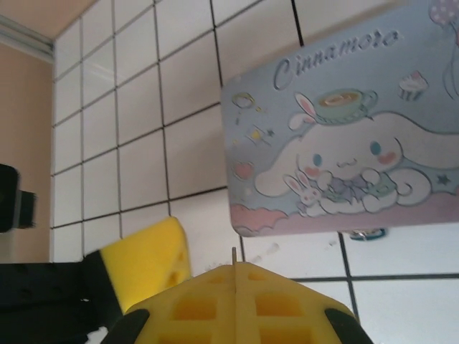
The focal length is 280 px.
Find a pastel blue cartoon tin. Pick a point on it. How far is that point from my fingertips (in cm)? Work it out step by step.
Where the fingertips would meet: at (235, 279), depth ~ 9.3 cm
Pastel blue cartoon tin: at (337, 136), depth ~ 18.0 cm
Ahead = object depth - fingertip depth = 18.0 - 9.3 = 8.7 cm
Right of the fingertips ~ 6.7 cm
Down from the fingertips ~ -5.9 cm
Straight-line distance = sqrt(ahead**2 + right**2 + down**2) = sqrt(8.7**2 + 6.7**2 + (-5.9)**2) = 12.5 cm
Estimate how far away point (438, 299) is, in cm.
20.0
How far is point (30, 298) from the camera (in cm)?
14.1
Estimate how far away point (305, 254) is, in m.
0.257
